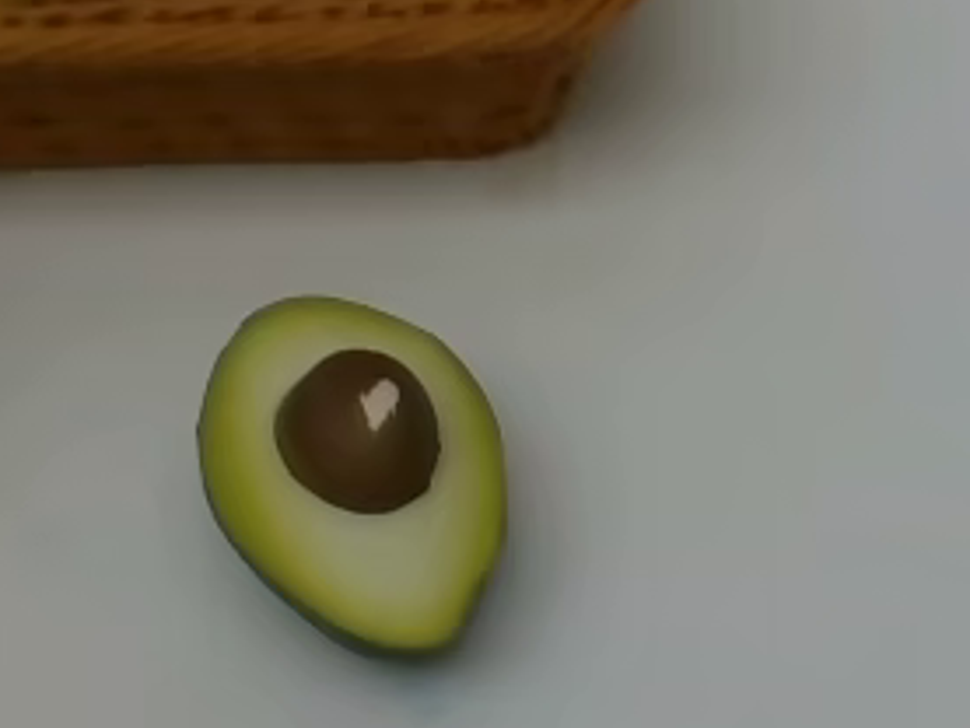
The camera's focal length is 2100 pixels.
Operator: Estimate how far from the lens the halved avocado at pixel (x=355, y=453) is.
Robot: Approx. 44.0 cm
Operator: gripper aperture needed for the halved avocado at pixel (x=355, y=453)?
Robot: Approx. 7.2 cm
